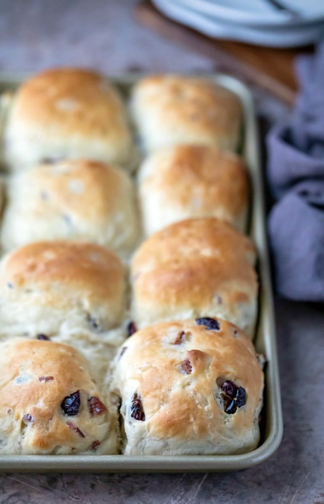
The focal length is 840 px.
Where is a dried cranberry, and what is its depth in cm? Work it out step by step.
Position in the image: (233, 396)
Edge pixels: (230, 380), (235, 411)
Size in the image = sqrt((235 - 230)^2 + (411 - 380)^2) = 31 px
Actual size ≈ 1.5 cm
Distance from the camera = focal length * actual size / size in the image = 840 * 1.5 / 31 = 40.6 cm
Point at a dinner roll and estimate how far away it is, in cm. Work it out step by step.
Position in the image: (190, 389)
Edge pixels: (114, 381), (261, 398)
Size in the image = sqrt((261 - 114)^2 + (398 - 381)^2) = 148 px
Actual size ≈ 7.0 cm
Distance from the camera = focal length * actual size / size in the image = 840 * 7.0 / 148 = 39.7 cm
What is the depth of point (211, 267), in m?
0.453
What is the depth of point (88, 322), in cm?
44.1
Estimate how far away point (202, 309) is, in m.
0.443
